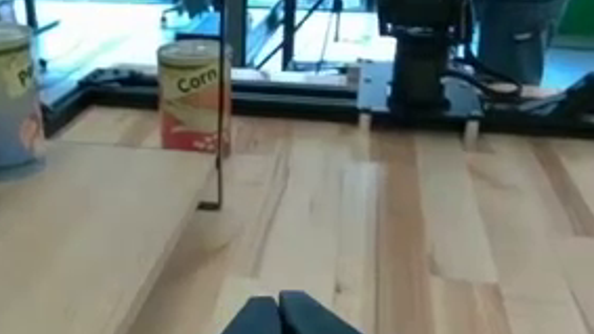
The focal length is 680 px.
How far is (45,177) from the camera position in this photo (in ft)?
1.540

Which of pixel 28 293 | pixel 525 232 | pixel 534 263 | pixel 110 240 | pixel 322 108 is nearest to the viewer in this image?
pixel 28 293

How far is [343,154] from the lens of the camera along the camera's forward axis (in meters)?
0.659

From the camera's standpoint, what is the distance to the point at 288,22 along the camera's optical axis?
2794 millimetres

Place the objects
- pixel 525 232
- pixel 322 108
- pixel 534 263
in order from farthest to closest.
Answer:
pixel 322 108
pixel 525 232
pixel 534 263

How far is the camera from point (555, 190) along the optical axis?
0.605 metres

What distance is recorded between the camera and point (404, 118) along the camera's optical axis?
2.367 feet

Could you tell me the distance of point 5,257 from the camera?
36.5 cm

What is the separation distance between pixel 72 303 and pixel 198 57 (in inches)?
11.76

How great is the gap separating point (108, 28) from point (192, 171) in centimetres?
350.0

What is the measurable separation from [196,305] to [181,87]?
237 millimetres

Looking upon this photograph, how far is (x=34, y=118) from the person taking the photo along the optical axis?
18.33 inches

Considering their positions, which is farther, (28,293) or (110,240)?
(110,240)

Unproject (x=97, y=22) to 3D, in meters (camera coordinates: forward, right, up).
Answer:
(3.820, -1.145, 0.828)

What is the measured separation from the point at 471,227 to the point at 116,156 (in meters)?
0.275

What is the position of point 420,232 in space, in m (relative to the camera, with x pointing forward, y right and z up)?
(0.522, 0.090, -0.049)

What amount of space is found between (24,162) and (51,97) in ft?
0.845

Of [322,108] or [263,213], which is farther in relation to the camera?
[322,108]

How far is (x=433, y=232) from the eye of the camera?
20.62 inches

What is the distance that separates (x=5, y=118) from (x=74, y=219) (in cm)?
9.4

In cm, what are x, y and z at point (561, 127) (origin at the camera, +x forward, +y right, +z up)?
(72.6, 26.3, 3.9)

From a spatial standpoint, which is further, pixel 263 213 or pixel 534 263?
pixel 263 213

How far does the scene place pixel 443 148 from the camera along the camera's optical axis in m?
0.688
